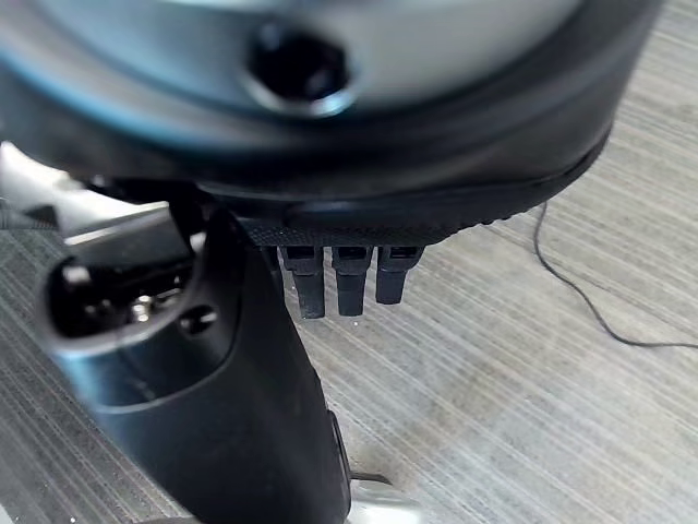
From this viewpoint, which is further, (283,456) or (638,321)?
(638,321)

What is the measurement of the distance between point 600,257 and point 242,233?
0.811 meters

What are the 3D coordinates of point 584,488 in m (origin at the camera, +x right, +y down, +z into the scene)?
(0.394, 0.355, 0.547)

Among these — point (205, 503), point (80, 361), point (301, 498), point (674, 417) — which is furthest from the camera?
point (674, 417)

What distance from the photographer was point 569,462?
560mm

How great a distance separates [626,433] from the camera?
565 mm

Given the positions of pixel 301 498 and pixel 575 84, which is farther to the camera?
pixel 301 498

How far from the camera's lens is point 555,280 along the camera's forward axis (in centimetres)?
66.3

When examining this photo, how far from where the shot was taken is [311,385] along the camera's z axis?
0.271ft

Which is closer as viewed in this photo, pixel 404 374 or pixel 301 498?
pixel 301 498

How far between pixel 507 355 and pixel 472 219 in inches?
25.22

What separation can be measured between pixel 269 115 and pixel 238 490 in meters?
0.076

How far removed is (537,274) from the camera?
670 millimetres

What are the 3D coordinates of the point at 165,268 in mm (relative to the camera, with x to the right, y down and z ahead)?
(-29, -1, 52)

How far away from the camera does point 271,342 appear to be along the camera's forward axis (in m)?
0.065

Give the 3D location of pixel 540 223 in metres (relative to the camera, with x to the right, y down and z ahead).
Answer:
(0.411, -0.109, 0.703)

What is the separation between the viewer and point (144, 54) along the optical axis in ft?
0.129

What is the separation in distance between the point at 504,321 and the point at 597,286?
20.0 centimetres

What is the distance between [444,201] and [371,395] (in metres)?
0.611

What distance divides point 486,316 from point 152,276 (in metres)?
0.678

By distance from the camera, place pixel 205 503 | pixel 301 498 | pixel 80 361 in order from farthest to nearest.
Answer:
pixel 301 498 → pixel 205 503 → pixel 80 361

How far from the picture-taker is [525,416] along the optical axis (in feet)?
1.932

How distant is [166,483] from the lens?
60 mm
